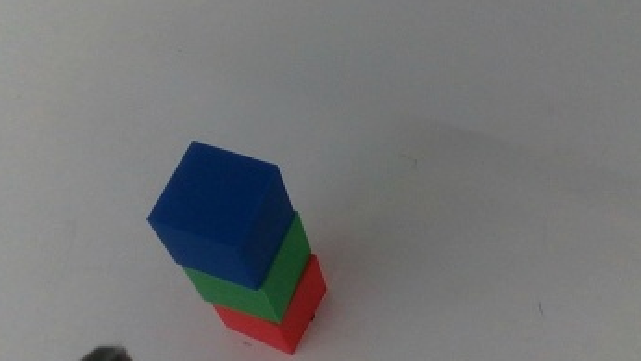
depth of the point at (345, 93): 62 cm
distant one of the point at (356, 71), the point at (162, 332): The point at (356, 71)
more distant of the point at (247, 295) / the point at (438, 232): The point at (438, 232)
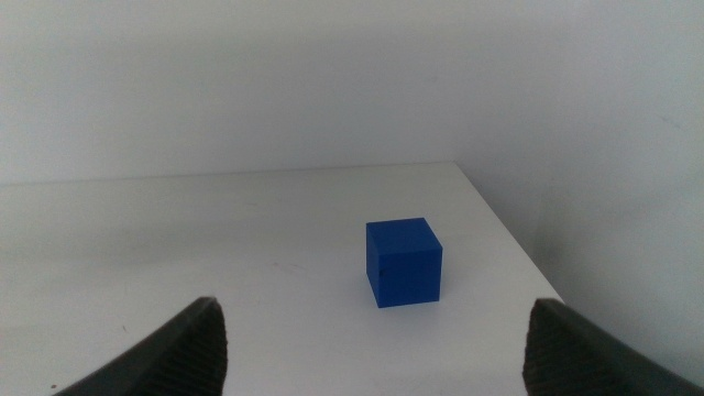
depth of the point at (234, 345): 36 cm
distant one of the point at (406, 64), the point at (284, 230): The point at (406, 64)
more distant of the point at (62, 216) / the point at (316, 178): The point at (316, 178)
